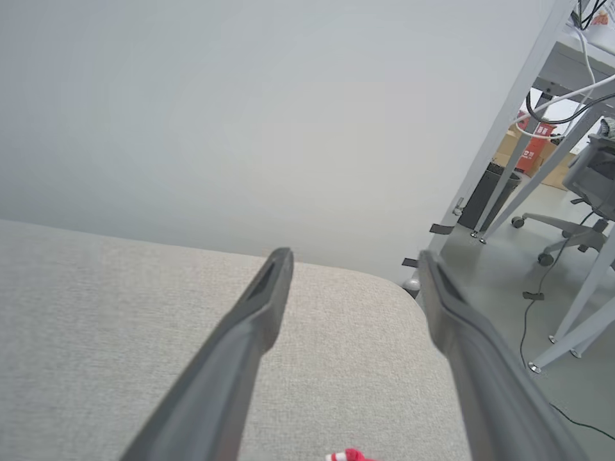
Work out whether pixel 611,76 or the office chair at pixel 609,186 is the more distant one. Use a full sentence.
Ranking pixel 611,76 and the office chair at pixel 609,186 by depth, the farther comes out as the office chair at pixel 609,186.
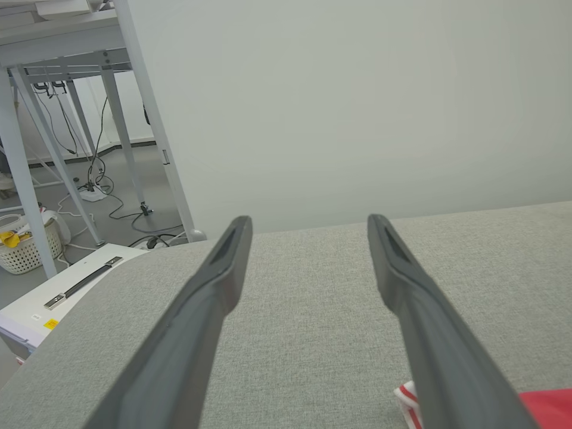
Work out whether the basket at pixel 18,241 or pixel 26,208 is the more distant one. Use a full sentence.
Ranking the basket at pixel 18,241 and pixel 26,208 by depth, the farther comes out as the basket at pixel 18,241.
